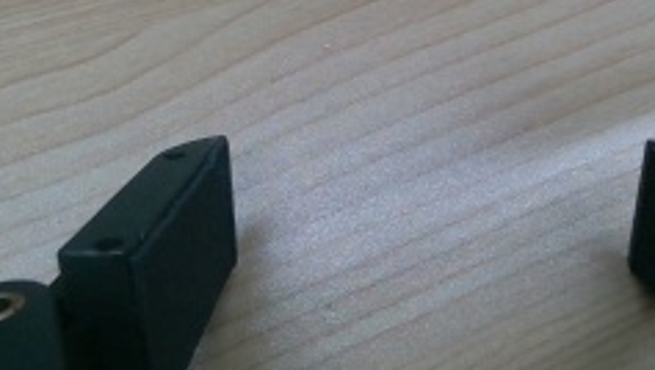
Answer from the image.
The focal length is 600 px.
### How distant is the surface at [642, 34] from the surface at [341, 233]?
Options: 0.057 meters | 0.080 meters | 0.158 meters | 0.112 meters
0.080 meters

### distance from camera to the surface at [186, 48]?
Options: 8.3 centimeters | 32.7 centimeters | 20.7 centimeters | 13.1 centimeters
13.1 centimeters

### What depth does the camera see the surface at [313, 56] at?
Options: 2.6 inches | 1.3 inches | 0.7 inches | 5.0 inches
5.0 inches

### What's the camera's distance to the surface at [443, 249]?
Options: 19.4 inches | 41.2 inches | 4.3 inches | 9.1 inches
4.3 inches

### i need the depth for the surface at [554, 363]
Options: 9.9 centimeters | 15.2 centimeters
9.9 centimeters

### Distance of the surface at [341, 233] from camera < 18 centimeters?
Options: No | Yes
Yes

